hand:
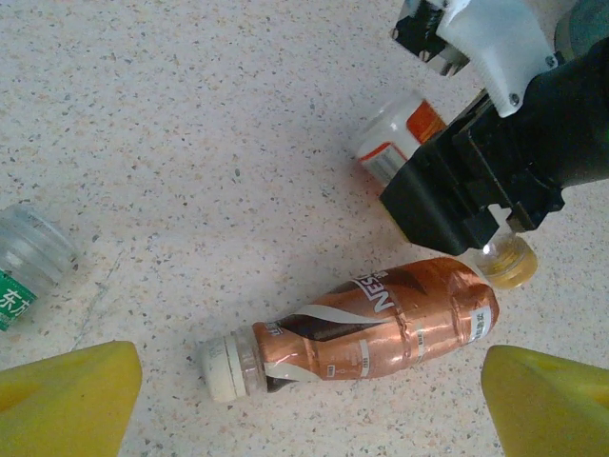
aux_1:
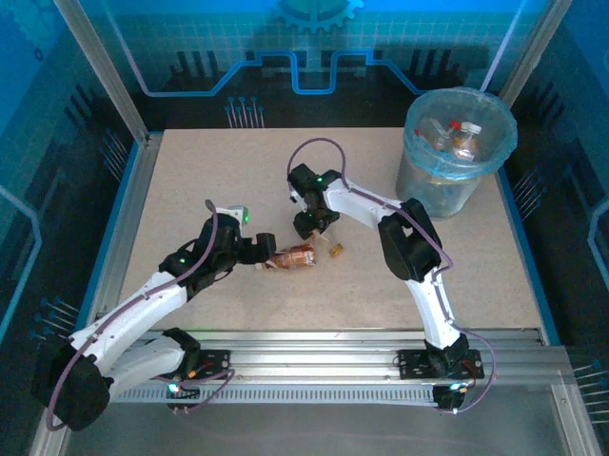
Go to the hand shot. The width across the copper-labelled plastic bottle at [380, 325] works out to 4.9 centimetres.
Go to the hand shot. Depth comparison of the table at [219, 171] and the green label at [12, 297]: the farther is the table.
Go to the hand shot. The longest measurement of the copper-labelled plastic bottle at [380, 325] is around 16.3 centimetres.
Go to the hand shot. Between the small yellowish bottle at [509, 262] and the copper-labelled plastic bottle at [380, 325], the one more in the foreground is the copper-labelled plastic bottle.
